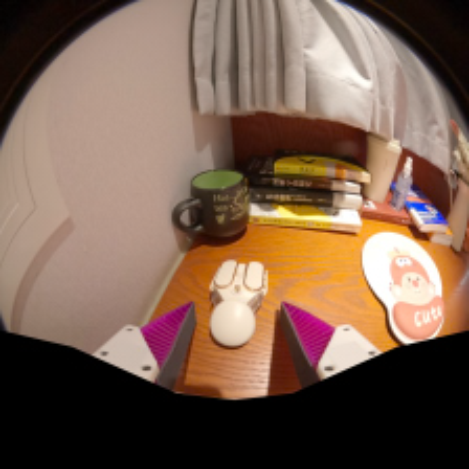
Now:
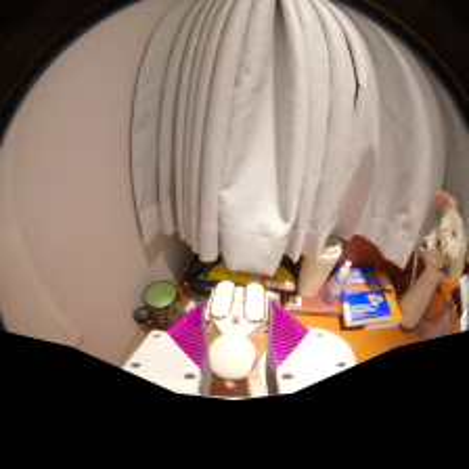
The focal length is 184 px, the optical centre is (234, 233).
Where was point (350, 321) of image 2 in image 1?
[423, 224]
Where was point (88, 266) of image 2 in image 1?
[125, 100]
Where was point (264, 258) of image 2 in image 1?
[360, 107]
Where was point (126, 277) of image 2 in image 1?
[171, 148]
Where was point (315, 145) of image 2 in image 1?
[365, 43]
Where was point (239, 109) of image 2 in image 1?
out of view
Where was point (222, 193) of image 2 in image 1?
[305, 50]
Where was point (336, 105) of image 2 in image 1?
out of view
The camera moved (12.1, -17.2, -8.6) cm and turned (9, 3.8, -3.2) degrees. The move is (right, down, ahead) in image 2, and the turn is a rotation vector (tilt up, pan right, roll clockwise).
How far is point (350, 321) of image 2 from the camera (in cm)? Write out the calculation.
Match in image 1: (423, 224)
Lens distortion: too large to triangulate
Depth by eye ≈ 33.2 cm
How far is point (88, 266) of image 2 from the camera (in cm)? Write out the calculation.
Match in image 1: (125, 100)
Lens distortion: too large to triangulate
Depth by eye ≈ 21.6 cm
